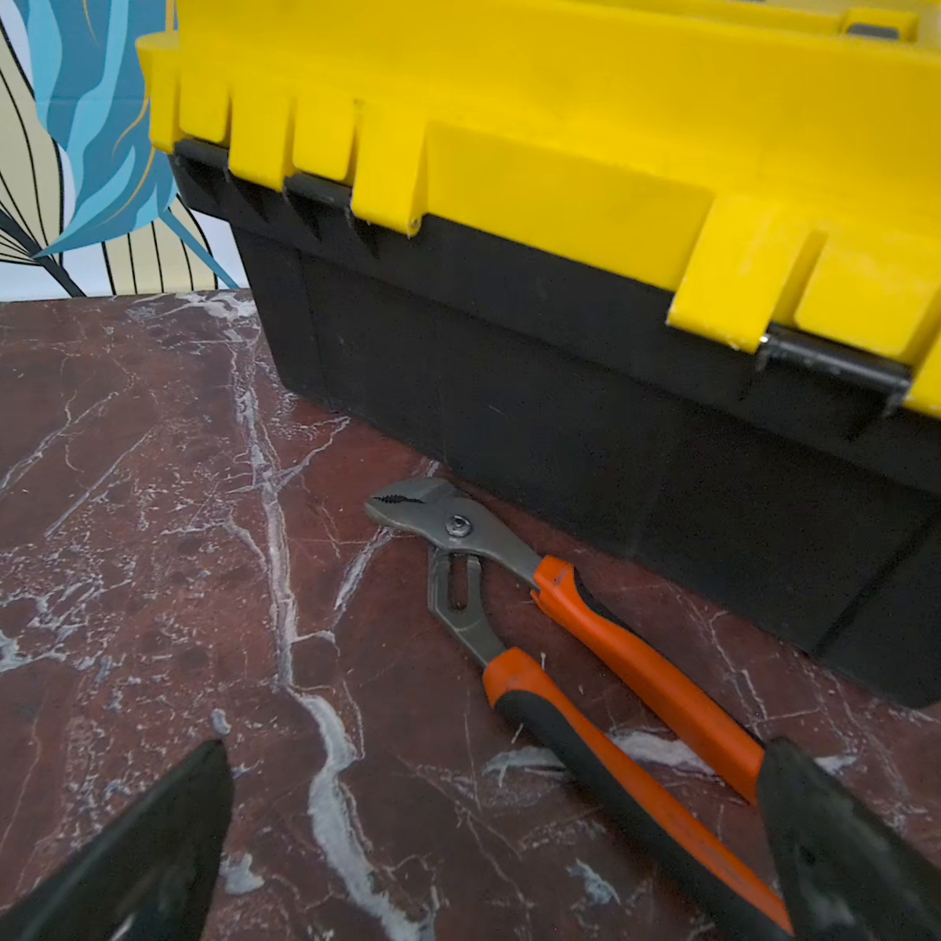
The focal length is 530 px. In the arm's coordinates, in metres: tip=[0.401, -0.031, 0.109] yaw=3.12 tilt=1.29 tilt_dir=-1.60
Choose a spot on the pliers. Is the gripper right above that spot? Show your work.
Pliers: at (624, 659)
Going straight down, the gripper lands at: (481, 891)
Error right in the picture ≈ 0.050 m
Error up in the picture ≈ 0.062 m
Picture right, in the arm's axes = (cos(yaw), sin(yaw)) = (cos(3.12), sin(3.12)) = (-1.000, 0.022)
Picture up, in the arm's axes = (-sin(yaw), cos(yaw)) = (-0.022, -1.000)
Move = error right · picture right + error up · picture up = 0.050 · (-1.000, 0.022) + 0.062 · (-0.022, -1.000) = (-0.051, -0.061) m
Target = tip + move = (0.401, -0.031) + (-0.051, -0.061) = (0.350, -0.092) m
Length of the move = √((-0.051)² + (-0.061)²) = 0.080 m
Lined up (within 0.02 m)? 0.080 ≥ 0.02, so no
